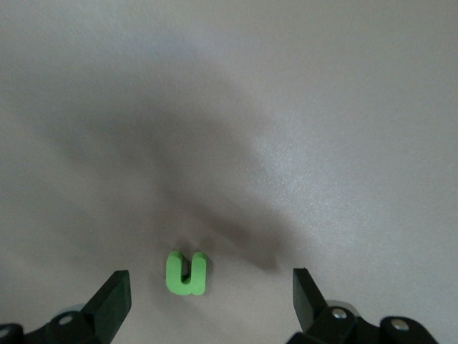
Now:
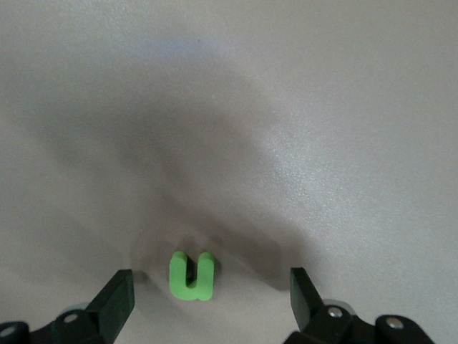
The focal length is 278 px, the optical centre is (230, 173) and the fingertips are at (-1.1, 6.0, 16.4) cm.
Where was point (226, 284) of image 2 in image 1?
[219, 278]
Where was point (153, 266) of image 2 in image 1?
[151, 260]
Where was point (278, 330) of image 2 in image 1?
[270, 317]
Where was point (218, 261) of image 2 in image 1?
[211, 260]
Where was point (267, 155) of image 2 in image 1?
[258, 155]
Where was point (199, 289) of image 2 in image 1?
[193, 285]
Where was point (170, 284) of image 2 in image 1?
[167, 280]
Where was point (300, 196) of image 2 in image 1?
[292, 194]
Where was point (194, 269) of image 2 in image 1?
[188, 266]
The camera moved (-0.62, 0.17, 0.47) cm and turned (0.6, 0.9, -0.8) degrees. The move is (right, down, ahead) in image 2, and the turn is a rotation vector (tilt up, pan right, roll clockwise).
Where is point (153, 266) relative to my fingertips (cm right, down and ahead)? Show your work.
Same point in image 1: (151, 260)
Lens distortion: small
With the camera's turn undone = (151, 260) rotated by (-0.6, -0.9, 0.8) degrees = (145, 262)
Shift in x = 145 - 153 = -8 px, too small to triangulate
Depth by eye: about 15.2 cm
Right of the camera = (x - centre x) * depth / focal length = (153 - 230) * 15.2 / 278 = -4.2 cm
Down from the camera = (y - centre y) * depth / focal length = (266 - 173) * 15.2 / 278 = 5.1 cm
From the fingertips = (right, down, depth) - fingertips = (-4.2, 5.1, 15.2) - (-1.1, 6.0, 16.4) = (-3.1, -0.9, -1.2) cm
Would closing now pinch that exact spot? maybe
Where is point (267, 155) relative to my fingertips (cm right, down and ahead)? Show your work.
Same point in image 1: (258, 155)
Lens distortion: small
With the camera's turn undone = (258, 155) rotated by (-0.6, -0.9, 0.8) degrees = (254, 158)
Shift in x = 254 - 267 = -13 px
Pixels from centre = 254 - 230 = 24 px
Depth = (focal length * move right - pixels from centre * move ahead) / shift = (278 * (-0.62) - 24 * 0.47) / (-13) = (-172.36 - 11.28) / (-13) = -183.64 / (-13) = 14.1 cm
Right of the camera = (x - centre x) * depth / focal length = (267 - 230) * 14.1 / 278 = 1.9 cm
Down from the camera = (y - centre y) * depth / focal length = (155 - 173) * 14.1 / 278 = -0.9 cm
From the fingertips = (right, down, depth) - fingertips = (1.9, -0.9, 14.1) - (-1.1, 6.0, 16.4) = (3.0, -6.9, -2.3) cm
Would closing now pinch that exact spot? no
